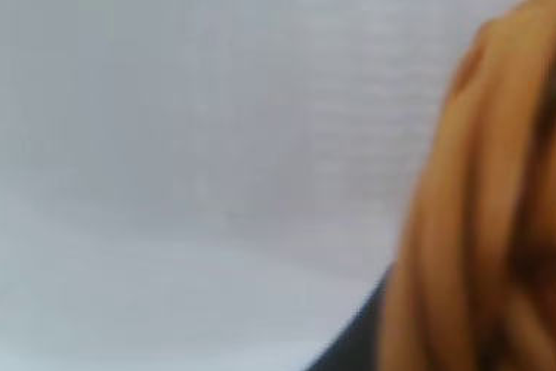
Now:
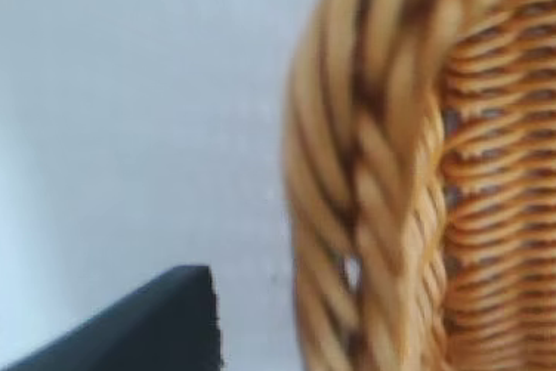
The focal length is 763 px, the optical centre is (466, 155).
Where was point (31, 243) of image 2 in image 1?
out of view
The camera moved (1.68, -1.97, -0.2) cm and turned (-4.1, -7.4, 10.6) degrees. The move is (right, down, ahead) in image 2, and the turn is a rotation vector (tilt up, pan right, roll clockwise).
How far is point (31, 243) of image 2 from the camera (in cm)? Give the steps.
Match in image 1: out of view, so can't triangulate
Estimated depth: about 18.7 cm
